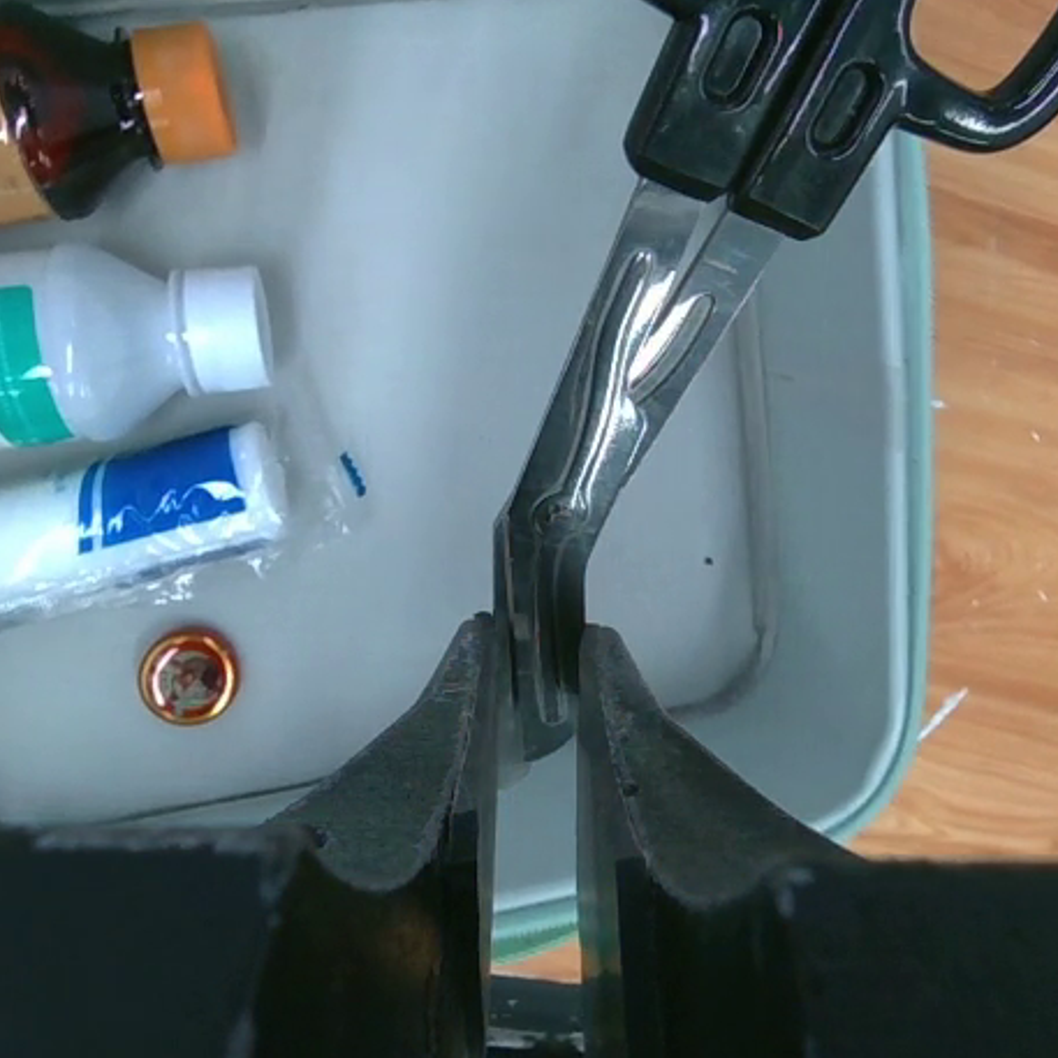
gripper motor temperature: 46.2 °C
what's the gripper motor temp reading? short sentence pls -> The gripper motor temperature reads 46.2 °C.
Give me the width of the orange cap at (x=184, y=93), please. Reply in plain English. -> Approximately 1.7 cm.
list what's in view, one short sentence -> Black-handled scissors held in gripper jaws, a brown bottle, a white bottle, a plastic-wrapped white item and a small round gold-rimmed object, with a pale bin and a wood-look surface.
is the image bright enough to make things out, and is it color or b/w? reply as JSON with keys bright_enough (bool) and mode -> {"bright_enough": true, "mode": "color"}
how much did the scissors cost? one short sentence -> Can't tell the price of the scissors from a photo.
